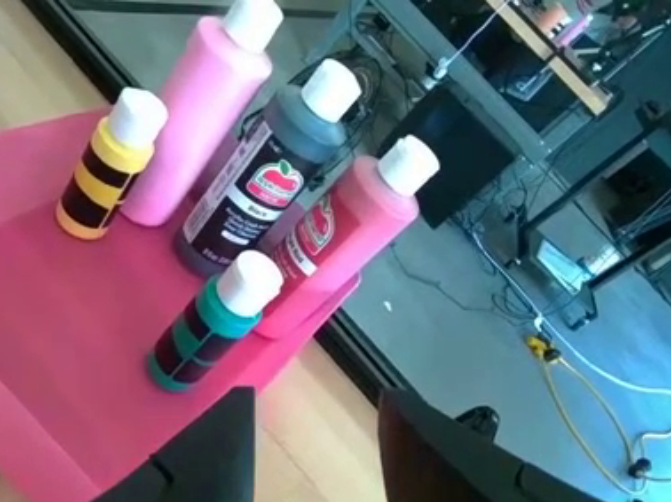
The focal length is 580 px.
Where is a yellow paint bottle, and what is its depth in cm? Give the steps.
Pixel: (119, 149)
Edges: (86, 151), (136, 177)
Size in pixels = √((136 - 86)² + (177 - 151)²) = 56 px
Physical size ≈ 3.1 cm
Distance = focal length · physical size / size in pixels = 580 · 3.1 / 56 = 32.1 cm
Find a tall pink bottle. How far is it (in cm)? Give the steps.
Pixel: (222, 70)
Edges: (162, 89), (231, 126)
Size in pixels = √((231 - 162)² + (126 - 89)²) = 78 px
Physical size ≈ 4.5 cm
Distance = focal length · physical size / size in pixels = 580 · 4.5 / 78 = 33.5 cm
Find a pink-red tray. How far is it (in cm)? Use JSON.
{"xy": [20, 313], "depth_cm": 31.3}
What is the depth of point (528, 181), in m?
3.140
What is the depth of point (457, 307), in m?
2.435
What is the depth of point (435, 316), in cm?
229.9
